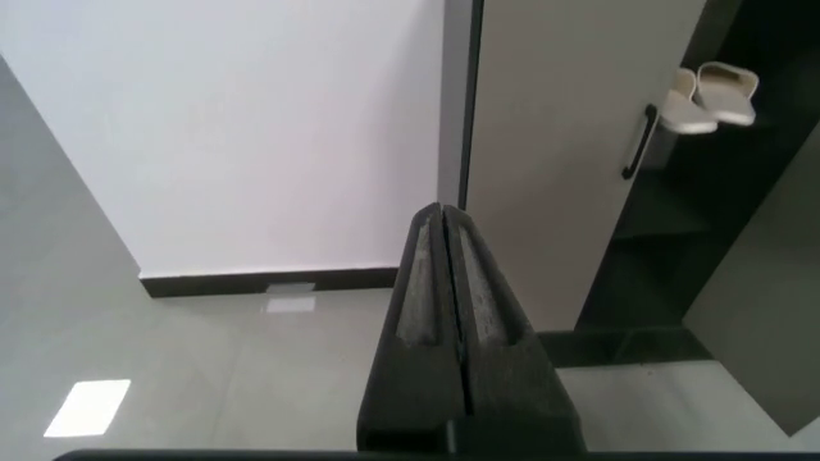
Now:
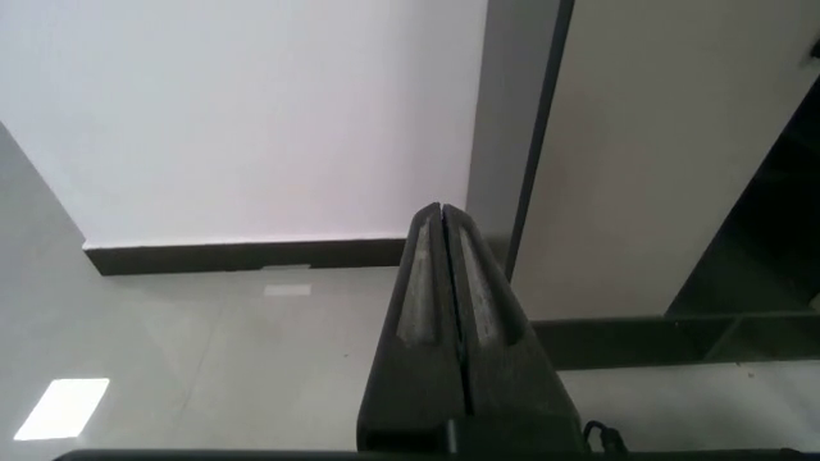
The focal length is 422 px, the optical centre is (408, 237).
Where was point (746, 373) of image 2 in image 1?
[646, 371]
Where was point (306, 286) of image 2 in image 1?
[312, 305]
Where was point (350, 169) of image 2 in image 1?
[345, 219]
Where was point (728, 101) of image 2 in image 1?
[580, 203]
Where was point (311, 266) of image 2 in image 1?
[315, 289]
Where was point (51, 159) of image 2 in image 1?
[121, 215]
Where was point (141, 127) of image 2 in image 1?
[189, 193]
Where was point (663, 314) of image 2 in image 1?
[573, 329]
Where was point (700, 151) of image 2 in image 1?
[569, 230]
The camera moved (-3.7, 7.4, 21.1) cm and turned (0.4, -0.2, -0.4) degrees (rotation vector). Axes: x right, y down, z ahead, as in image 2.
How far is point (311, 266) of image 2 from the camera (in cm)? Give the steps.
Match in image 1: (315, 289)
Lens distortion: small
Corrected for the turn = (315, 289) rotated by (-0.4, 0.2, 0.4) degrees = (316, 291)
Disparity in y = 291 − 266 = 25 px
Pixels from centre = 291 − 237 = 54 px
Depth = (focal length × move down − pixels from centre × move ahead) ÷ disparity = (422 × 7.4 − 54 × 21.1) ÷ 25 = (3122.8 − 1139.4) ÷ 25 = 1983.4 ÷ 25 = 79.3 cm
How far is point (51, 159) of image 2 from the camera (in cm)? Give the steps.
Match in image 1: (121, 215)
Lens distortion: small
Corrected for the turn = (121, 215) rotated by (-0.4, 0.2, 0.4) degrees = (123, 216)
Disparity in x = 123 − 51 = 72 px
Pixels from centre = 123 − 408 = -285 px
Depth = (focal length × move right − pixels from centre × move ahead) ÷ disparity = (422 × (-3.7) − (-285) × 21.1) ÷ 72 = (-1561.4 − (-6013.5)) ÷ 72 = 4452.1 ÷ 72 = 61.8 cm
